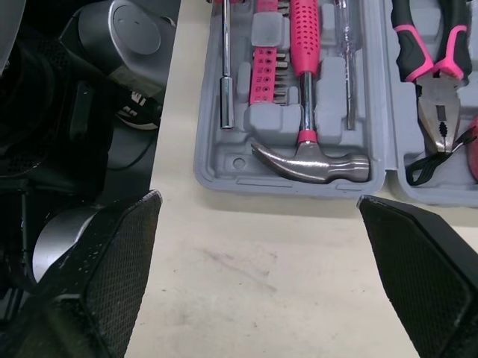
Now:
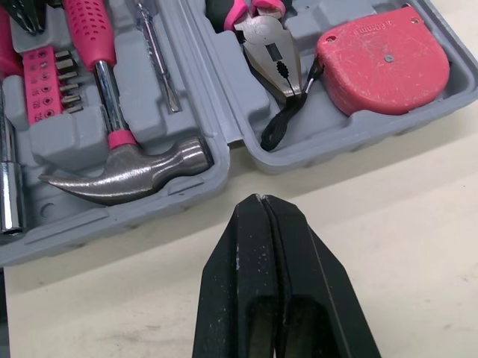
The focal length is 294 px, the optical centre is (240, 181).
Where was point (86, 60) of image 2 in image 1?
[298, 68]
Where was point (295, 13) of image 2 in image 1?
[466, 84]
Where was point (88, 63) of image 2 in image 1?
[299, 70]
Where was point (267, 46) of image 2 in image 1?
[437, 106]
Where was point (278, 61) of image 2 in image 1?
[442, 122]
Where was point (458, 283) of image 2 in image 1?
out of view
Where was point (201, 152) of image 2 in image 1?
[367, 168]
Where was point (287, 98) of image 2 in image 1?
[438, 152]
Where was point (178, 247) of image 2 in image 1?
[323, 223]
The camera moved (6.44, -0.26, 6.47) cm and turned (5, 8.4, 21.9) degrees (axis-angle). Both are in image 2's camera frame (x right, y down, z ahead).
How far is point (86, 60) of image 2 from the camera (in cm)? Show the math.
Same point in image 1: (298, 68)
Lens distortion: small
Without the rotation = (298, 68) rotated by (-5, -8.4, -21.9) degrees = (215, 92)
Parallax in x = 215 - 86 = 129 px
Pixels from centre = 215 - 240 = -25 px
Depth = (focal length * move right - pixels from centre * move ahead) / parallax = (294 * 6.44 - (-25) * 6.47) / 129 = (1893.36 - (-161.75)) / 129 = 2055.11 / 129 = 15.9 cm
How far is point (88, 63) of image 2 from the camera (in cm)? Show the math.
Same point in image 1: (299, 70)
Lens distortion: small
Without the rotation = (299, 70) rotated by (-5, -8.4, -21.9) degrees = (216, 93)
Parallax in x = 216 - 88 = 128 px
Pixels from centre = 216 - 240 = -24 px
Depth = (focal length * move right - pixels from centre * move ahead) / parallax = (294 * 6.44 - (-24) * 6.47) / 128 = (1893.36 - (-155.28)) / 128 = 2048.64 / 128 = 16.0 cm
